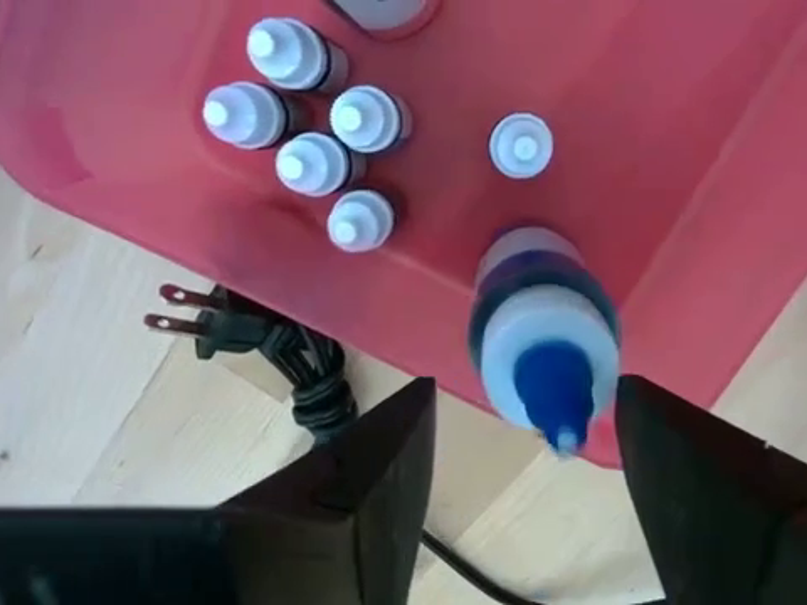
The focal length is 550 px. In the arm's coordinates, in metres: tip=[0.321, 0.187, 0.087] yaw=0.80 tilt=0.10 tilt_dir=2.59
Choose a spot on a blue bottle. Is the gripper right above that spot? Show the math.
Blue bottle: pixel (542, 336)
Where the gripper would land: (532, 401)
Error right in the picture ≈ 0.002 m
Error up in the picture ≈ 0.011 m
Picture right, in the arm's axes = (cos(yaw), sin(yaw)) = (cos(0.80), sin(0.80)) = (0.697, 0.717)
Picture up, in the arm's axes = (-sin(yaw), cos(yaw)) = (-0.717, 0.697)
Move = error right × picture right + error up × picture up = 0.002 × (0.697, 0.717) + 0.011 × (-0.717, 0.697) = (-0.006, 0.009) m
New position = tip + move = (0.321, 0.187) + (-0.006, 0.009) = (0.315, 0.196) m
Distance to move = √((-0.006)² + 0.009²) = 0.011 m
Lined up (within 0.02 m)? 0.011 < 0.02, so yes
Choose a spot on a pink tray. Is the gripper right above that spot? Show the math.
Pink tray: pixel (747, 185)
Where the gripper would land: (532, 401)
Error right in the picture ≈ 0.079 m
Error up in the picture ≈ 0.039 m
Picture right, in the arm's axes = (cos(yaw), sin(yaw)) = (cos(0.80), sin(0.80)) = (0.697, 0.717)
Picture up, in the arm's axes = (-sin(yaw), cos(yaw)) = (-0.717, 0.697)
Move = error right × picture right + error up × picture up = 0.079 × (0.697, 0.717) + 0.039 × (-0.717, 0.697) = (0.027, 0.084) m
New position = tip + move = (0.321, 0.187) + (0.027, 0.084) = (0.348, 0.271) m
Distance to move = √(0.027² + 0.084²) = 0.088 m
Lined up (within 0.02 m)? 0.088 ≥ 0.02, so no
